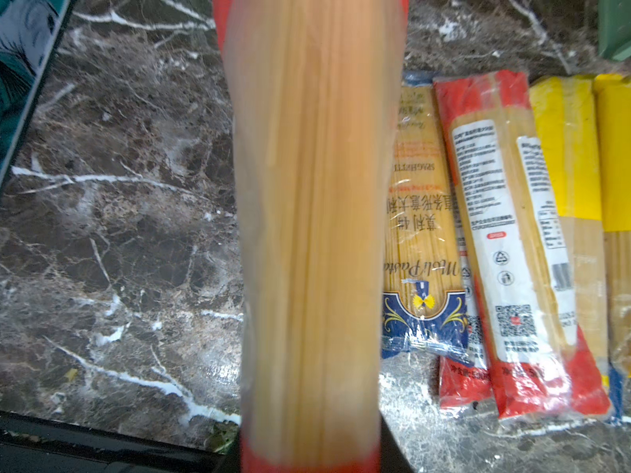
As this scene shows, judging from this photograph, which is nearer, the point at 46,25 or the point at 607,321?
the point at 607,321

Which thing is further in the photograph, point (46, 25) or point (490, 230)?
point (46, 25)

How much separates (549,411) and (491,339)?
5.7 centimetres

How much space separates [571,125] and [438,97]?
13.9 cm

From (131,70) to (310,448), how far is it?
0.346 m

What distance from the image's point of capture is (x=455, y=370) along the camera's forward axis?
9.90 inches

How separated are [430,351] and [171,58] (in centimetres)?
37.0

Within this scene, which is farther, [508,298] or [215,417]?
[215,417]

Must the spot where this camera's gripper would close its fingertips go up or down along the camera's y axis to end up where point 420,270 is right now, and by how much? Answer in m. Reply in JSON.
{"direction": "up", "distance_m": 0.020}

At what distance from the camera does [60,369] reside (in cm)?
23.7

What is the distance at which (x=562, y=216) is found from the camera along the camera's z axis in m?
0.257

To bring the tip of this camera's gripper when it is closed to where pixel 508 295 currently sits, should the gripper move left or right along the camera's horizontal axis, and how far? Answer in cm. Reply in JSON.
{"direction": "right", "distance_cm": 15.8}

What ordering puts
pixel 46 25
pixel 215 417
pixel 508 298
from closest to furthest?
pixel 508 298 → pixel 215 417 → pixel 46 25

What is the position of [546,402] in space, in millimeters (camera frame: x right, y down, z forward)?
(176, 118, 209)

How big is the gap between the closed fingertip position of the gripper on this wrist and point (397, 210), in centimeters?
18.7

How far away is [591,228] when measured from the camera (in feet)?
0.841

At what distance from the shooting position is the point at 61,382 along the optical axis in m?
0.236

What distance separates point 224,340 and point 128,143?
205 millimetres

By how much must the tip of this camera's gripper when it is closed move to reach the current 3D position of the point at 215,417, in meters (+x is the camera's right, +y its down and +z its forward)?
(-0.089, 0.106, 0.151)

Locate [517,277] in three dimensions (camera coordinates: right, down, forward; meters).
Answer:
(0.162, 0.031, 0.217)

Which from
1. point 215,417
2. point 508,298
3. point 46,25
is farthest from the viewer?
point 46,25

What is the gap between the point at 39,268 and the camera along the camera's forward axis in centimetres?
24.2

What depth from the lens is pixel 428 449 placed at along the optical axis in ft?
0.870

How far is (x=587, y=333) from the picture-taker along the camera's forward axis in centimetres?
24.2

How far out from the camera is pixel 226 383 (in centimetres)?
25.0

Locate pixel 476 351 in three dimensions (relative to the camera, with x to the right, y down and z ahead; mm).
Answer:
(144, 95, 242)

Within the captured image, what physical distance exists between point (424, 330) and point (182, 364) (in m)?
0.220
